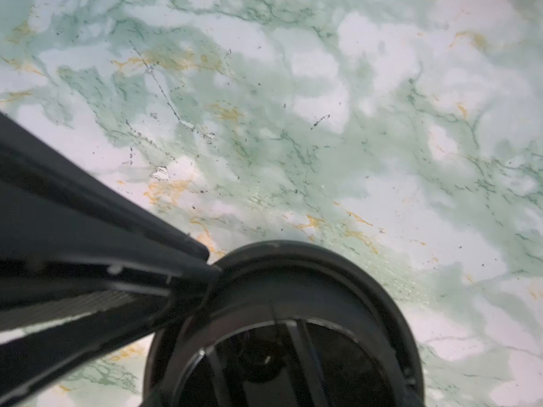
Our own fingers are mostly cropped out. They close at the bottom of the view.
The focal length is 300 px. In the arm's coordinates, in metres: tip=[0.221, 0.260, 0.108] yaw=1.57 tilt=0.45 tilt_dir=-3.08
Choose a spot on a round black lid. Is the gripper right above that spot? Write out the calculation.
Round black lid: at (286, 380)
Going straight down, the gripper lands at: (271, 392)
Offset right in the picture ~ 0.004 m
Offset up in the picture ~ 0.012 m
Picture right, in the arm's axes = (cos(yaw), sin(yaw)) = (cos(1.57), sin(1.57)) = (0.001, 1.000)
Picture up, in the arm's axes = (-sin(yaw), cos(yaw)) = (-1.000, 0.001)
Move = offset right * picture right + offset up * picture up = 0.004 * (0.001, 1.000) + 0.012 * (-1.000, 0.001) = (-0.012, 0.004) m
Goal = tip + move = (0.221, 0.260) + (-0.012, 0.004) = (0.209, 0.264) m
Distance to move = sqrt((-0.012)**2 + 0.004**2) = 0.013 m
Lined up (within 0.02 m)? 0.013 < 0.02, so yes
